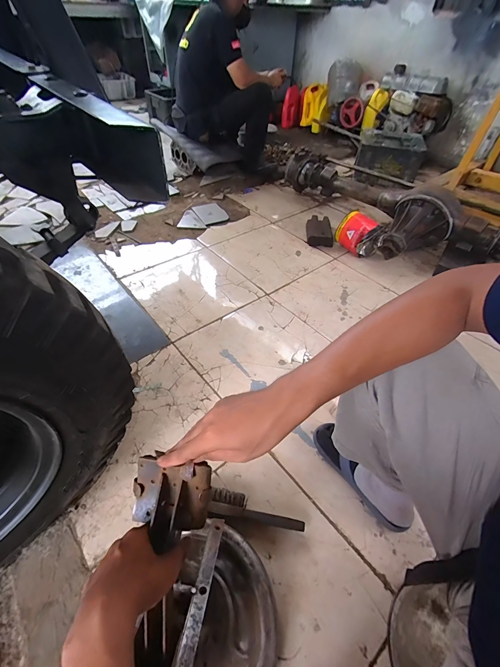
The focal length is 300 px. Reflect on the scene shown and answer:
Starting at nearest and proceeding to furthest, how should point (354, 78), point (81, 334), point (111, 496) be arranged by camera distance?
point (81, 334) → point (111, 496) → point (354, 78)

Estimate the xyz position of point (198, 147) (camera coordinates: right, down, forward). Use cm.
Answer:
(-29.5, -105.7, 171.3)

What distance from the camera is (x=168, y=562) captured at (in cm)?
31.3

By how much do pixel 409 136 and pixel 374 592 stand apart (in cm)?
240.7

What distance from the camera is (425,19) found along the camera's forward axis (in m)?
1.601

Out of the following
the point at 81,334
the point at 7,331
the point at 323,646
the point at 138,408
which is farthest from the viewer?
the point at 138,408

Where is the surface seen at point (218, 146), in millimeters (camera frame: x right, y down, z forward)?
(-181, -1077, 1736)

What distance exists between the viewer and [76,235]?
0.631 m

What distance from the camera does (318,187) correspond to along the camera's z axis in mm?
1744

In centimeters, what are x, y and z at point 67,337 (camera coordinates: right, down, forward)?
(-20.9, 0.5, 34.5)

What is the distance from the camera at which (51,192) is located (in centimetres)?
55.4

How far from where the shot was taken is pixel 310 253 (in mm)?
1363

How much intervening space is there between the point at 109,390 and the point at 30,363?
15.4 cm

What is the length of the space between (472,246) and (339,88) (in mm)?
1811

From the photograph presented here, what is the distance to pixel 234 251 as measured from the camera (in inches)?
52.19

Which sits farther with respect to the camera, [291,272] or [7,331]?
[291,272]

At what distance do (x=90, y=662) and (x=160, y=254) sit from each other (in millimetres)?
1247

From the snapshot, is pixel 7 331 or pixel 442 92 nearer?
pixel 7 331

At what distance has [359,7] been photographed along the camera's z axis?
1723 mm

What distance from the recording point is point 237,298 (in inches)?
45.20

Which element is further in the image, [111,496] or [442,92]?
[442,92]

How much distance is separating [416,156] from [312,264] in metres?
1.188

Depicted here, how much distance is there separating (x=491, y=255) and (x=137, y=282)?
4.673 ft
